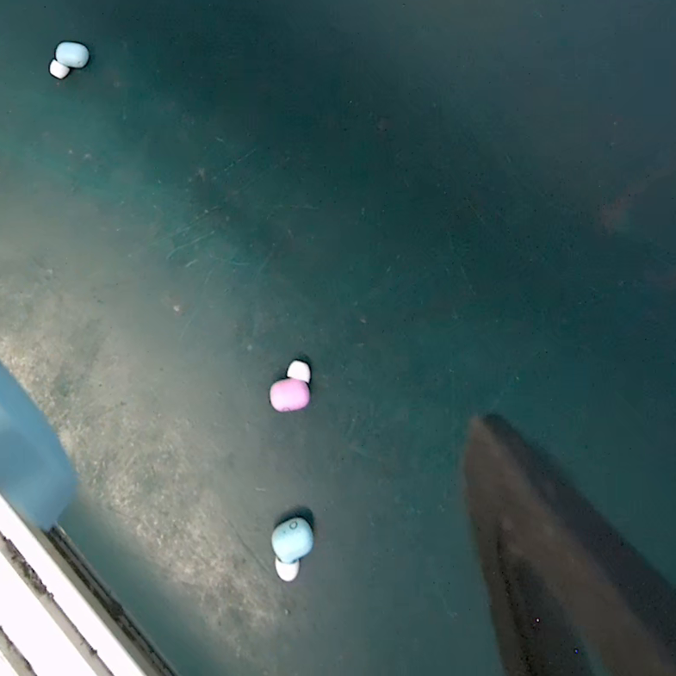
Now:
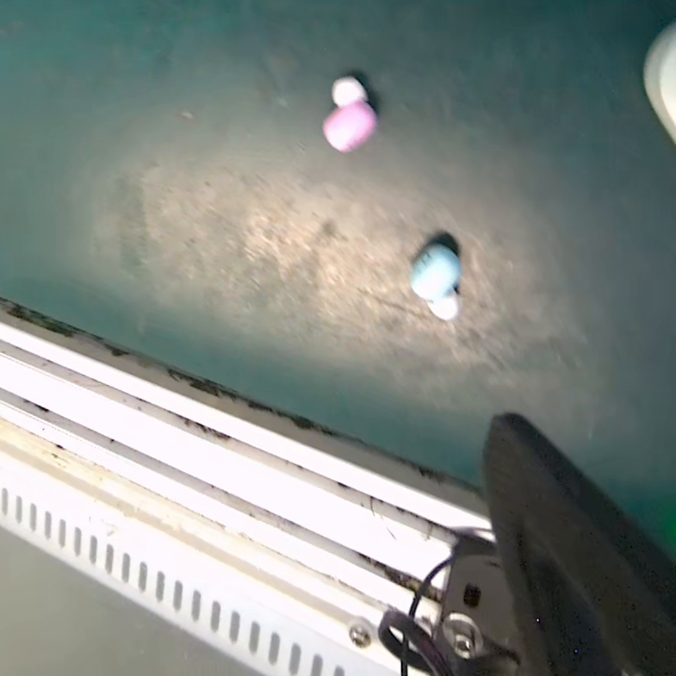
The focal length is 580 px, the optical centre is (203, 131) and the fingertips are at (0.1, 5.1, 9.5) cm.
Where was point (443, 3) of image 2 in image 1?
[381, 353]
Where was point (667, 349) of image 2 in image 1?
out of view
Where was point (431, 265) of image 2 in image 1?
[293, 532]
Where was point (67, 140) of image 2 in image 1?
[69, 263]
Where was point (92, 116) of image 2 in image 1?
[100, 259]
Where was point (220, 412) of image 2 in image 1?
[53, 564]
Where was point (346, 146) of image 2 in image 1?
[281, 408]
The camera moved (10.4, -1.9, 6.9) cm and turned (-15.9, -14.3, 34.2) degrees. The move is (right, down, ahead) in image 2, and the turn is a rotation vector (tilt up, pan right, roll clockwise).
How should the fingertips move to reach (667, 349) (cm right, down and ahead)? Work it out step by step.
Same point in image 1: out of view, so can't triangulate
Estimated depth ≈ 21.3 cm
Right of the camera ≈ 17.1 cm
Down from the camera ≈ 7.5 cm
From the fingertips = (right, down, depth) - fingertips = (17.1, 7.5, 21.3) - (0.1, 5.1, 9.5) = (17.0, 2.4, 11.8) cm
Would closing now pinch that exact spot? no
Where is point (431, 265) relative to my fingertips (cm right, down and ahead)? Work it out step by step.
Same point in image 1: (293, 532)
Lens distortion: small, but non-square pixels can throw off triangulation
Estimated depth ≈ 23.4 cm
Right of the camera ≈ 9.2 cm
Down from the camera ≈ 5.1 cm
From the fingertips = (right, down, depth) - fingertips = (9.2, 5.1, 23.4) - (0.1, 5.1, 9.5) = (9.1, 0.0, 13.9) cm
Would closing now pinch that exact spot? no
